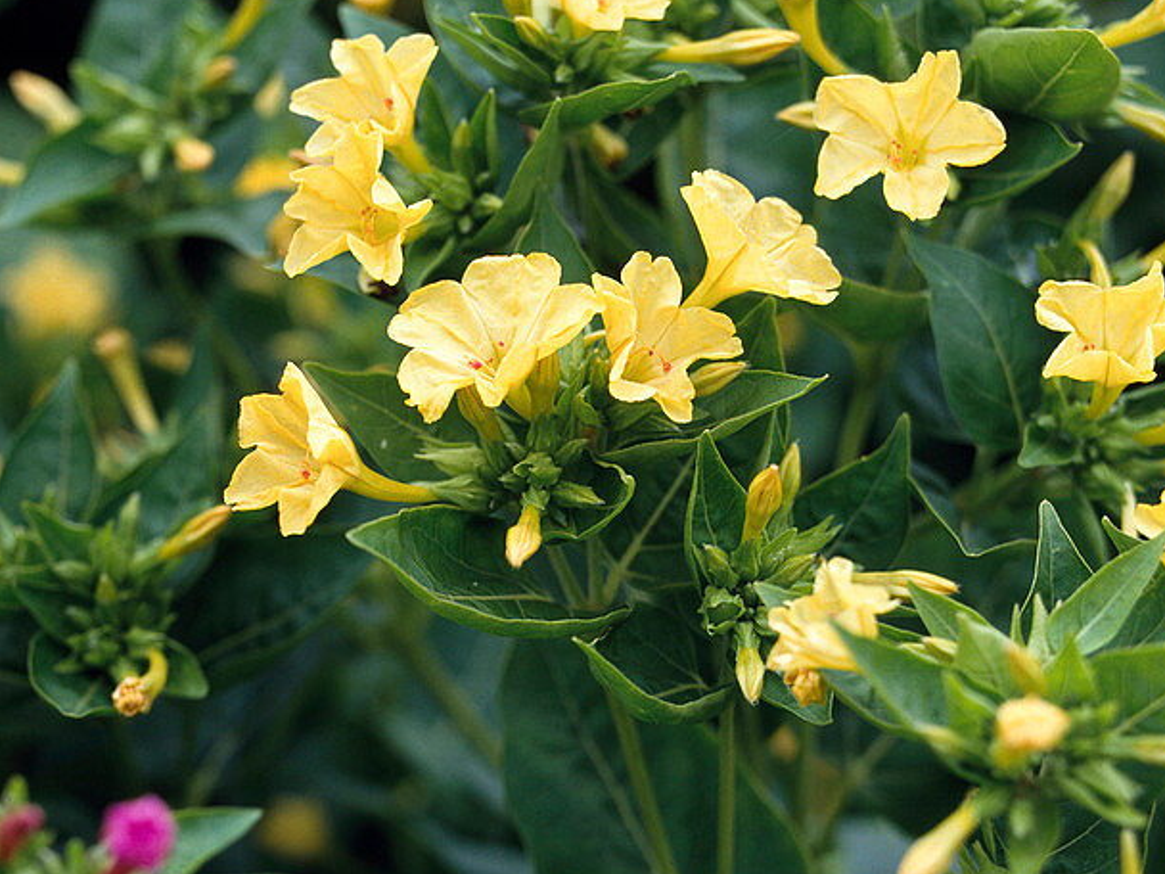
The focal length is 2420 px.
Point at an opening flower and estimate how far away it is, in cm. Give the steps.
Location: (487, 332)
Opposite edges: (401, 378), (583, 284)
Span in pixels = sqrt((583 - 401)^2 + (378 - 284)^2) = 205 px
Physical span: about 3.5 cm
Depth = focal length * physical span / span in pixels = 2420 * 3.5 / 205 = 41.3 cm
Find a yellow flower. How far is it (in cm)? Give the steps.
Location: (301, 457)
Opposite edges: (240, 422), (426, 501)
Span in pixels = sqrt((426 - 240)^2 + (501 - 422)^2) = 202 px
Physical span: about 3.5 cm
Depth = focal length * physical span / span in pixels = 2420 * 3.5 / 202 = 41.9 cm
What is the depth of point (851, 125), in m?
0.427
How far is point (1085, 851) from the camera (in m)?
0.419
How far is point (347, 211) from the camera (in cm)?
42.5
